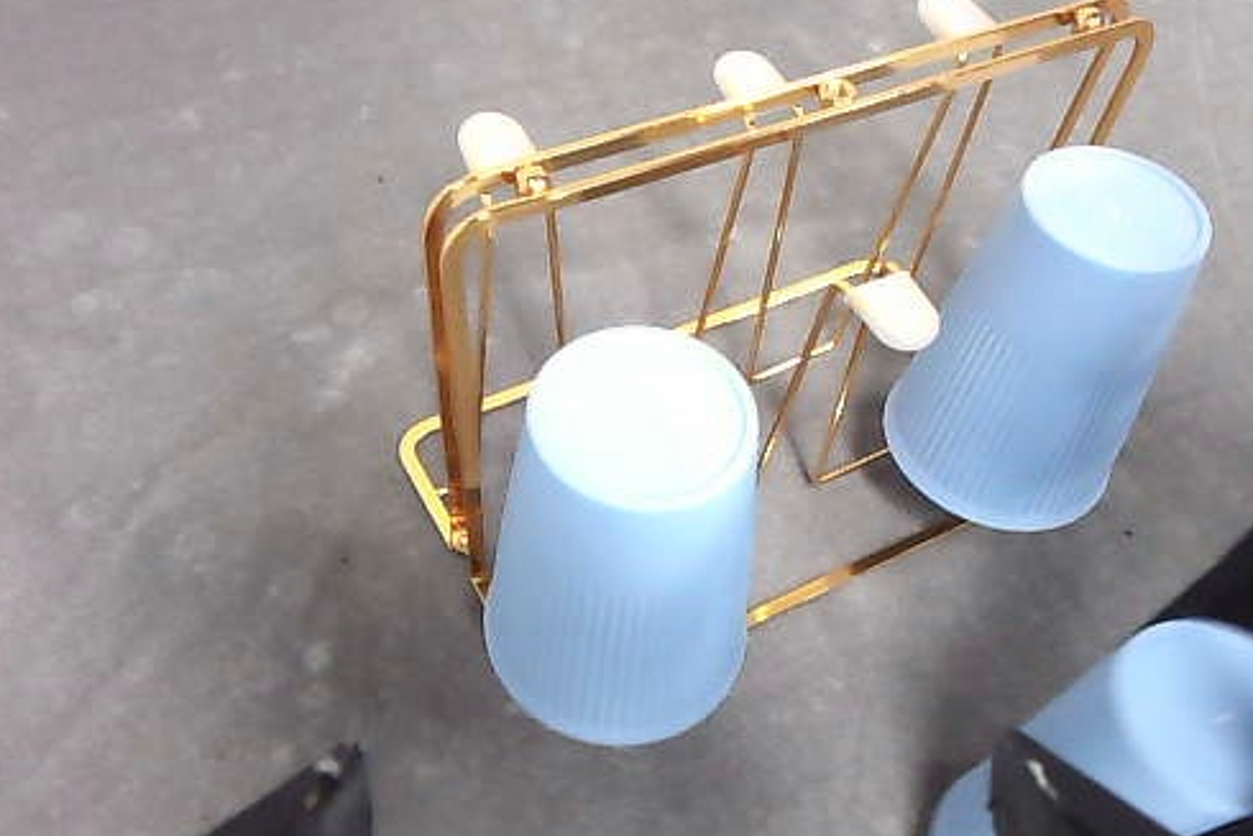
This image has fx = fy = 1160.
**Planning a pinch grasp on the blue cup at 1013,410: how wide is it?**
6.8cm

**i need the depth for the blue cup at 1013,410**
37.2cm

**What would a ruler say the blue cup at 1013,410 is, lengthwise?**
12.8cm

